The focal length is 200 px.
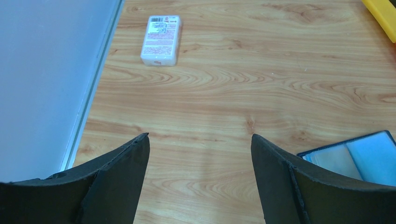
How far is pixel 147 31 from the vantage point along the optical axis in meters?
0.426

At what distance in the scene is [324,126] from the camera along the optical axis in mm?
355

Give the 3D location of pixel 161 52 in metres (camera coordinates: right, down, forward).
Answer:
(-0.082, -0.123, 0.406)

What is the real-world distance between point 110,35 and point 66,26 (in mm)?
116

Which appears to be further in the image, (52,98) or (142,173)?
(52,98)

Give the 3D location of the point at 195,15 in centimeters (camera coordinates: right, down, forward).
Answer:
(-1.5, -22.6, 46.4)

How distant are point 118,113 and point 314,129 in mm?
369

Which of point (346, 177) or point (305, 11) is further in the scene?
point (305, 11)

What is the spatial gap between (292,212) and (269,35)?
1.367 feet

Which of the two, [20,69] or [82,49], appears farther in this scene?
[82,49]

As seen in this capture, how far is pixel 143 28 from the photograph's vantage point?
1.530ft

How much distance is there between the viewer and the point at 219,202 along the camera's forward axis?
331mm

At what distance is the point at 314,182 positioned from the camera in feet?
0.221

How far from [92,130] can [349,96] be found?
1.611 feet

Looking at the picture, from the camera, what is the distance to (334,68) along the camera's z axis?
0.388 metres

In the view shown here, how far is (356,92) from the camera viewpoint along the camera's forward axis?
369 mm

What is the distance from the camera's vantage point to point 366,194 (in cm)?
4.6
